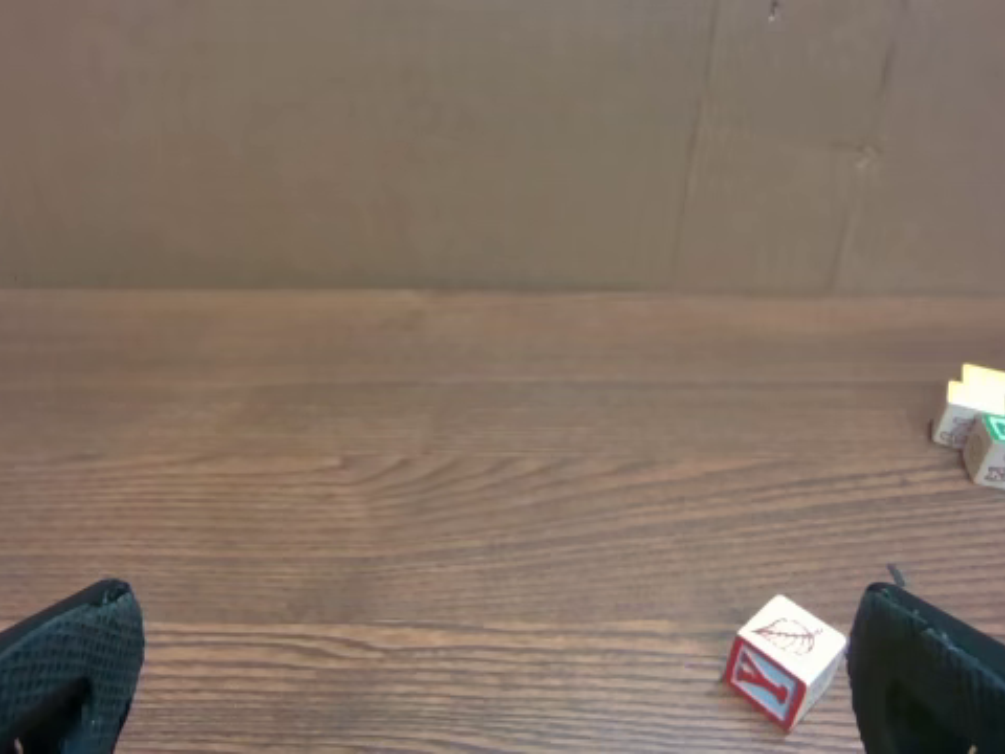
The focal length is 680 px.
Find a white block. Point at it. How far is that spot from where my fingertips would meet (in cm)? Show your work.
Where the fingertips would meet: pixel (480, 619), depth ≈ 9.5 cm
White block: pixel (970, 401), depth ≈ 40.9 cm
Ahead = object depth - fingertip depth = 40.9 - 9.5 = 31.4 cm
Right of the fingertips ≈ 29.5 cm
Down from the fingertips ≈ -2.0 cm
Straight-line distance = sqrt(ahead^2 + right^2 + down^2) = sqrt(31.4^2 + 29.5^2 + (-2.0)^2) = 43.1 cm
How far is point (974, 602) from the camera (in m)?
0.312
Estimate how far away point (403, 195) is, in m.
0.578
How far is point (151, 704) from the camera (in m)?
0.263
